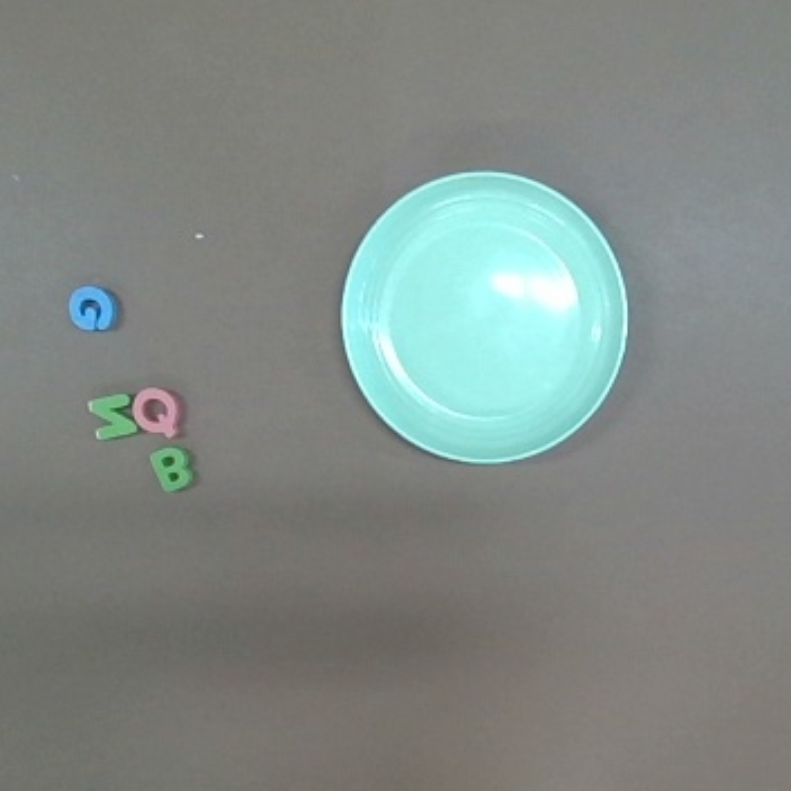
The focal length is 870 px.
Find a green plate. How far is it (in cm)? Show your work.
Location: (482, 301)
Edges: (485, 173), (485, 462)
Size in the image = 462 - 173 = 289 px
True size ≈ 19.9 cm
Distance from the camera = focal length · true size / size in the image = 870 · 19.9 / 289 = 59.9 cm
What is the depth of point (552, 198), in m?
0.594
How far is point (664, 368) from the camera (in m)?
0.631
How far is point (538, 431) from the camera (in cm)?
62.6
